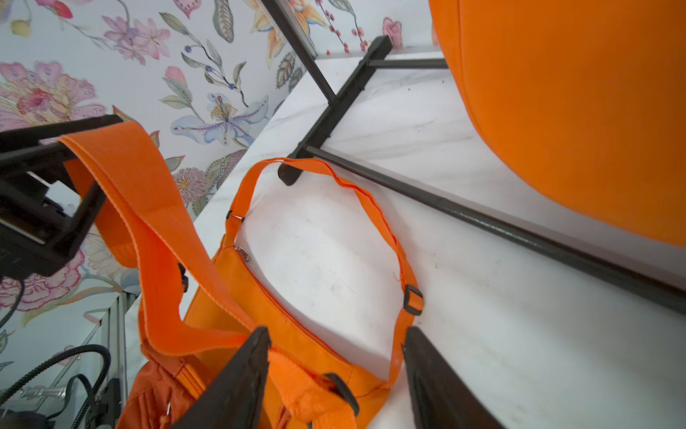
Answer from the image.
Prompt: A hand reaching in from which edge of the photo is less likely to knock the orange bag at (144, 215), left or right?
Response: right

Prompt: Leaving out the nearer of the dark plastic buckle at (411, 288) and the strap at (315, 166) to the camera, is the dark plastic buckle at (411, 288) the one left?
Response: no

